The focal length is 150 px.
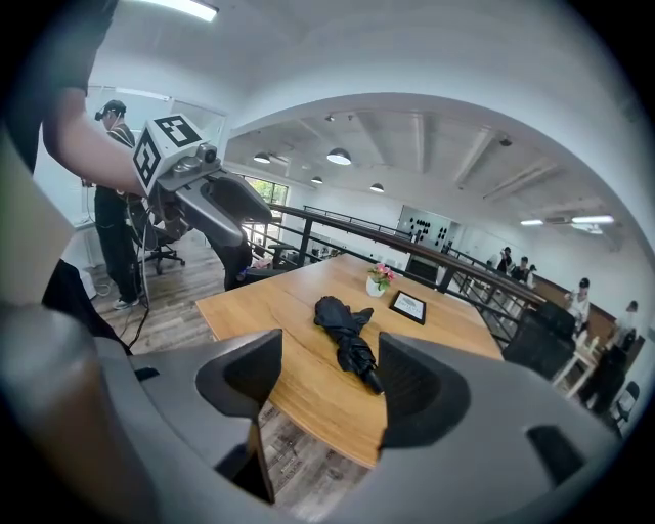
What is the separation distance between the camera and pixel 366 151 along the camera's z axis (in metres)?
4.323

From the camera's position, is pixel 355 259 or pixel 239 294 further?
pixel 355 259

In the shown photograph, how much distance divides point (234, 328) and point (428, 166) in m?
5.990

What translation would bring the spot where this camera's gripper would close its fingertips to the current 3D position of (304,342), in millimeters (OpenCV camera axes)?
(-55, 150, 240)

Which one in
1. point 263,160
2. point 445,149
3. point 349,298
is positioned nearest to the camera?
point 349,298

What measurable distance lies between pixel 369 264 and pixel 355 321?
2.451ft

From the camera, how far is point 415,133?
112.61 inches

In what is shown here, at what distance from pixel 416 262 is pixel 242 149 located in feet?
24.274

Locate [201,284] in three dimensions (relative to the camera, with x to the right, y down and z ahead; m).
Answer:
(-1.504, 0.294, 1.487)

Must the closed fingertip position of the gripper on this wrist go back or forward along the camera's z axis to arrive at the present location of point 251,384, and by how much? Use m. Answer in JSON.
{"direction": "back", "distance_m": 0.045}

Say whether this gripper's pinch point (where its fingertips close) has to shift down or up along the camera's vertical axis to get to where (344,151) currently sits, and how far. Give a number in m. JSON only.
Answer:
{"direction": "up", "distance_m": 2.207}

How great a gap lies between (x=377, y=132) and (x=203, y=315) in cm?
482.1

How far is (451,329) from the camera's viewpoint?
20.35 inches

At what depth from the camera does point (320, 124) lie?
3302mm

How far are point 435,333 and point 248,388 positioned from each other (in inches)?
25.20

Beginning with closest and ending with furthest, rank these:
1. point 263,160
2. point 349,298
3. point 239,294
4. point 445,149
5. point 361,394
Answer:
point 361,394 < point 239,294 < point 349,298 < point 445,149 < point 263,160

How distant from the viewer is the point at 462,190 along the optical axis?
13.420 ft

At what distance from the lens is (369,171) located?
5.328m

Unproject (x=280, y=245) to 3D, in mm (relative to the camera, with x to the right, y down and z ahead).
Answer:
(-463, -130, 1415)

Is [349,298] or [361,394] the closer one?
[361,394]

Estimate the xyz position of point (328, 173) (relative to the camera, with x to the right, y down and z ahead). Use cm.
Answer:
(-9.0, -353.7, 593.3)

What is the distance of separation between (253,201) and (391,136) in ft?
15.544

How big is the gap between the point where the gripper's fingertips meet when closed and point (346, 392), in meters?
0.254

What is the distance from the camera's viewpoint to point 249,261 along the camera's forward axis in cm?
129.8

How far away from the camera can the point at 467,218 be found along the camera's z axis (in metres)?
4.346

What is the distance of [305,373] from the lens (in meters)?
0.271
